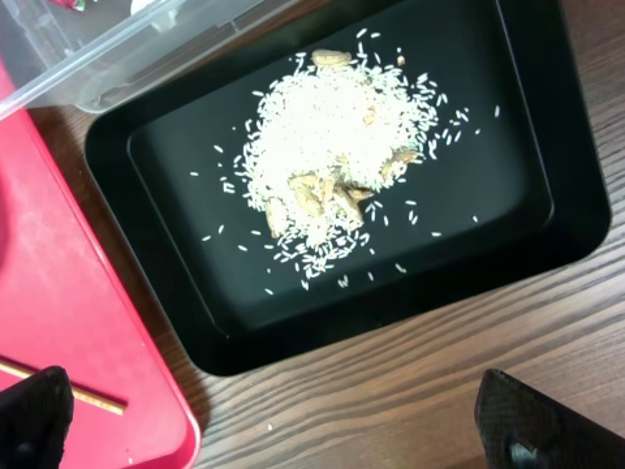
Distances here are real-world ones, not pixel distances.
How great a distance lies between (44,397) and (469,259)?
270 mm

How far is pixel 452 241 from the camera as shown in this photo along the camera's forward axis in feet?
0.968

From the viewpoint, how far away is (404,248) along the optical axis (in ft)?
0.971

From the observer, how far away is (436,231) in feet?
0.960

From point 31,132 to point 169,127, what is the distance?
0.092 metres

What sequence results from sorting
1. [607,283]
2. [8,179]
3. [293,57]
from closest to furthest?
[293,57]
[8,179]
[607,283]

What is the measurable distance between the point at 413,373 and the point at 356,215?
135mm

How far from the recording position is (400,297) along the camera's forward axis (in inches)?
11.65

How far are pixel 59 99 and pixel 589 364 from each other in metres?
0.388

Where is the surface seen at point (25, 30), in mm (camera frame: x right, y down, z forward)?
(-182, -129, 249)

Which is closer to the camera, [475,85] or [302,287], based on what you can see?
[475,85]

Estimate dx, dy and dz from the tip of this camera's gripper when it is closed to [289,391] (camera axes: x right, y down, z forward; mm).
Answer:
(-9, 89, 237)

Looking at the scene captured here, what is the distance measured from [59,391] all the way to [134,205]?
204 mm

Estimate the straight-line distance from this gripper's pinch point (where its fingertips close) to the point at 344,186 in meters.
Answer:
0.193

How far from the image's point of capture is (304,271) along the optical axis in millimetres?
301

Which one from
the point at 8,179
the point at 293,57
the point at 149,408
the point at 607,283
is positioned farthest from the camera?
the point at 149,408

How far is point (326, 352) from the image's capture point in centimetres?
32.1

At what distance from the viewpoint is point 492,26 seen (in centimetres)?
25.8

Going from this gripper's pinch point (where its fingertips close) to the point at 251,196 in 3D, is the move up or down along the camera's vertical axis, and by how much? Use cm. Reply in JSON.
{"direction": "up", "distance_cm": 6.1}

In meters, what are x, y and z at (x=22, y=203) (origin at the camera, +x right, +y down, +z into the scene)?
(-0.212, -0.022, 0.289)

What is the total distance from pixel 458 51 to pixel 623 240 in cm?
16.7

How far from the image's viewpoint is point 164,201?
0.287 meters

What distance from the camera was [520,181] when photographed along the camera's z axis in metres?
0.284

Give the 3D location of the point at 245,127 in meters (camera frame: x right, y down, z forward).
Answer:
(-0.044, -0.070, 0.273)

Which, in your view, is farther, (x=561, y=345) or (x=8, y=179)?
(x=561, y=345)

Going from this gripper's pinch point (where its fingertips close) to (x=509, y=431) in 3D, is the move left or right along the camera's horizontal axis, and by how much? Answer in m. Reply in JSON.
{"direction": "right", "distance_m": 0.047}

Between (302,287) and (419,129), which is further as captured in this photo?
(302,287)
